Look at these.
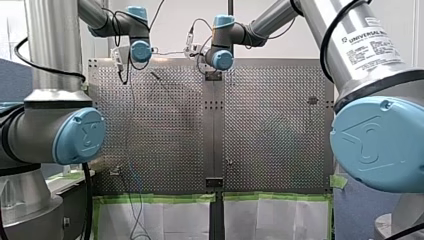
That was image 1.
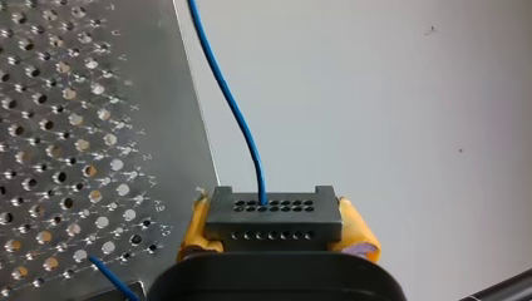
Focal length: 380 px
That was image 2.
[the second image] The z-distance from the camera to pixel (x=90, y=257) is 28.1 cm.
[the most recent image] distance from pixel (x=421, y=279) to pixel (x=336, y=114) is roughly 53.4 cm
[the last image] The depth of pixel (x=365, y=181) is 103.0 cm.
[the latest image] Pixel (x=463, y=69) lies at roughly 115.4 cm from the camera.
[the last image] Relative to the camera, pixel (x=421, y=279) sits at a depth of 107.3 cm.
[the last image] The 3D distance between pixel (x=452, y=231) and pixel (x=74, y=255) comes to 109.2 cm.
